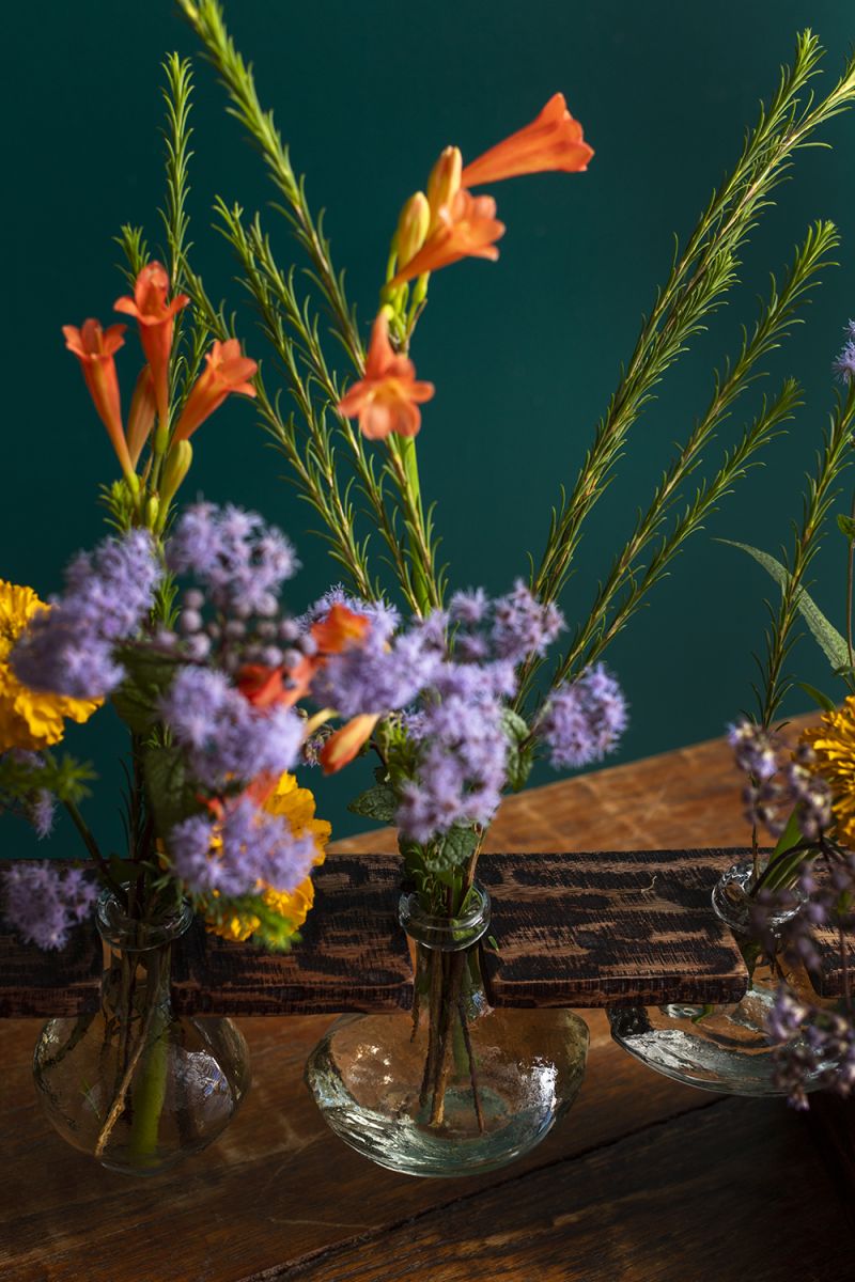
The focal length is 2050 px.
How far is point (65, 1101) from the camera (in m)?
0.639
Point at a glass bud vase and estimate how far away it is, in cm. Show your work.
Pixel: (448, 1063)
Opposite edges: (338, 1135), (571, 1012)
Apparent size = sqrt((571 - 338)^2 + (1135 - 1012)^2) = 263 px
True size: about 8.2 cm
Distance = focal length * true size / apparent size = 2050 * 8.2 / 263 = 63.9 cm
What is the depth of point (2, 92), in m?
0.857
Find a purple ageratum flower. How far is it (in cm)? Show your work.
Pixel: (90, 620)
Opposite edges: (41, 688), (148, 534)
Apparent size = sqrt((148 - 41)^2 + (688 - 534)^2) = 188 px
True size: about 4.6 cm
Distance = focal length * true size / apparent size = 2050 * 4.6 / 188 = 50.2 cm
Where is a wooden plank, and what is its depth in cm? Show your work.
Pixel: (610, 929)
Opposite edges: (495, 924), (731, 935)
Apparent size = sqrt((731 - 495)^2 + (935 - 924)^2) = 236 px
True size: about 7.5 cm
Distance = focal length * true size / apparent size = 2050 * 7.5 / 236 = 65.1 cm
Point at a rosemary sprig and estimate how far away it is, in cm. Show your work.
Pixel: (692, 456)
Opposite edges: (560, 679), (834, 225)
Apparent size = sqrt((834 - 560)^2 + (679 - 225)^2) = 530 px
True size: about 16.2 cm
Distance = focal length * true size / apparent size = 2050 * 16.2 / 530 = 62.7 cm
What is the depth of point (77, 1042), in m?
0.640
